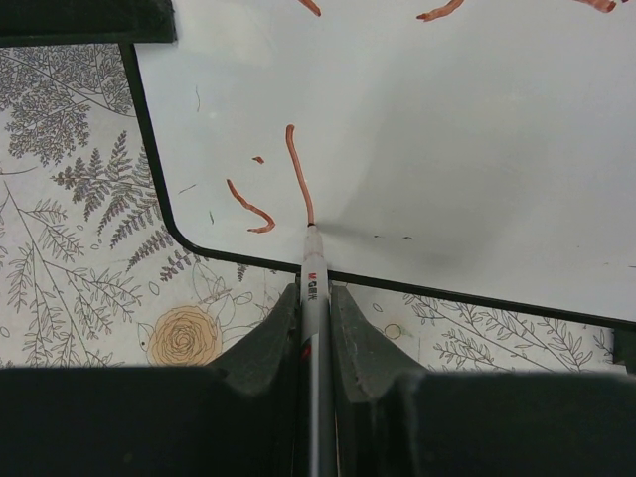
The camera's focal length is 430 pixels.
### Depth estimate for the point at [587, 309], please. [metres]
around 0.190 m

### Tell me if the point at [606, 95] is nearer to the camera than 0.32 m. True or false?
true

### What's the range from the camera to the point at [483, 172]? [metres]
around 0.161 m

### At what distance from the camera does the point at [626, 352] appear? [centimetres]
around 20.0 cm

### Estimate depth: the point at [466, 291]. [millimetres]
around 202 mm

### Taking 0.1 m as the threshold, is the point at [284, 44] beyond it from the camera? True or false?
true

